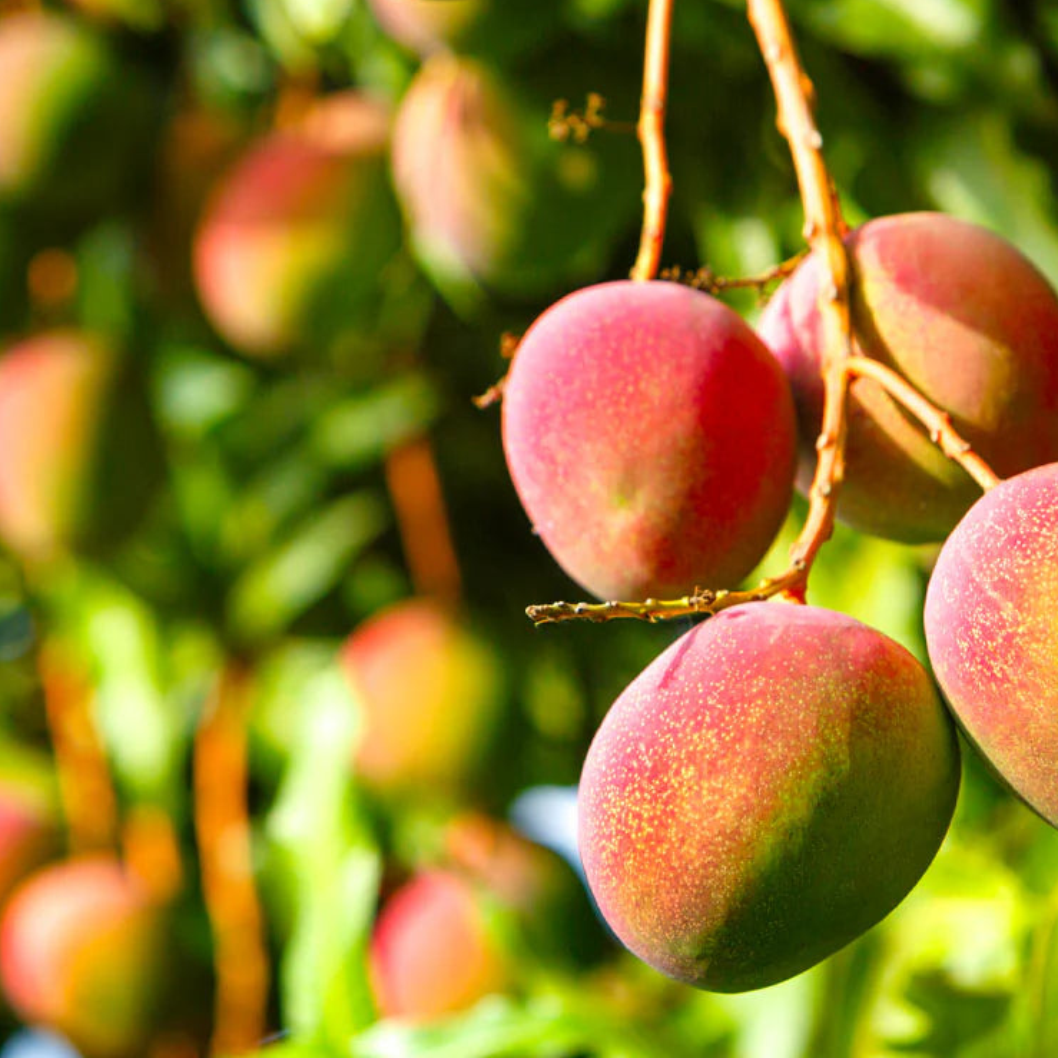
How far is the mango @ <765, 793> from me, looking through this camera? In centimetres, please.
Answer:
The mango @ <765, 793> sits about 57.4 centimetres away.
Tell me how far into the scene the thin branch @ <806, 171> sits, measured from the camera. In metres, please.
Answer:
Depth: 0.642 metres.
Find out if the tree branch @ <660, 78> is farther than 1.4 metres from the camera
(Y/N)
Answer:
N
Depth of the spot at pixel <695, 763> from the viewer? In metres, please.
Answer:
It's about 0.581 metres away.
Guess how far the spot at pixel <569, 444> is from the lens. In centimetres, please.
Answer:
66.0 centimetres, roughly.
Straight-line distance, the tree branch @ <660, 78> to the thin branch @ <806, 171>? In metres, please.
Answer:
approx 0.061 metres
